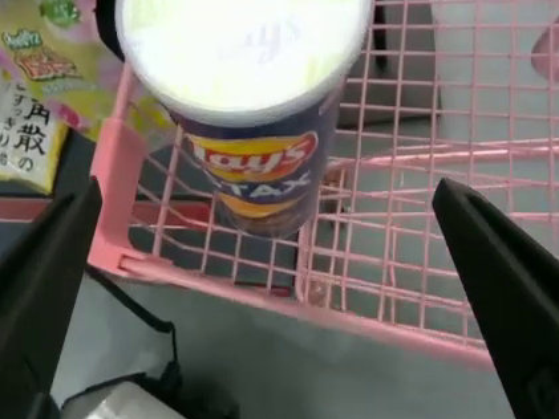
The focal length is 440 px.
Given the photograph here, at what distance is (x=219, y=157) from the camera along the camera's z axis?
153mm

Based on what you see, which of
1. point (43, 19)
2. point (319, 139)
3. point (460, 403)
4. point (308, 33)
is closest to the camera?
point (308, 33)

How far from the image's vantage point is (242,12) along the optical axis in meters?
0.12

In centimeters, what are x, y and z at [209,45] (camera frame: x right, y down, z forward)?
(-1.9, -4.5, 12.0)

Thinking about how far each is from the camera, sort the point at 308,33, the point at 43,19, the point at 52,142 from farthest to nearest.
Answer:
the point at 52,142 > the point at 43,19 > the point at 308,33

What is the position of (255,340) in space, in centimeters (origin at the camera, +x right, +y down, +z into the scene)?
(-5.1, 26.9, 91.7)

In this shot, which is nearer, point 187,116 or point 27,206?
point 187,116

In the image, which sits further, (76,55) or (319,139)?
(76,55)

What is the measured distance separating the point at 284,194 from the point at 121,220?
3.48 inches

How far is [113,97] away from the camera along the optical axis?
0.38 metres

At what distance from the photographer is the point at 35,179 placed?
1.588 feet

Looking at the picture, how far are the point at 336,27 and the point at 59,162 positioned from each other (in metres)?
0.46

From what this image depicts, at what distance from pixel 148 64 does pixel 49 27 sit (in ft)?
0.87

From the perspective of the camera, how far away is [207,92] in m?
0.12

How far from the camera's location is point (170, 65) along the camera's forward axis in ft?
0.40

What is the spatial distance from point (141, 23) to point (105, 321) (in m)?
1.00

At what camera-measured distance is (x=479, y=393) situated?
2.636ft

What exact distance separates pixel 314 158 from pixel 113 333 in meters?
0.95

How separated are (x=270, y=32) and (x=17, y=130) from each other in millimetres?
485

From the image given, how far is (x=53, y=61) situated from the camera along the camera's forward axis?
0.36m

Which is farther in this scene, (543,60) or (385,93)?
(385,93)

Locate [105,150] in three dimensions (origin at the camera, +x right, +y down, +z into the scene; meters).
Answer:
(-0.090, -0.031, 0.223)

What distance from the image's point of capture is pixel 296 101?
0.387 ft
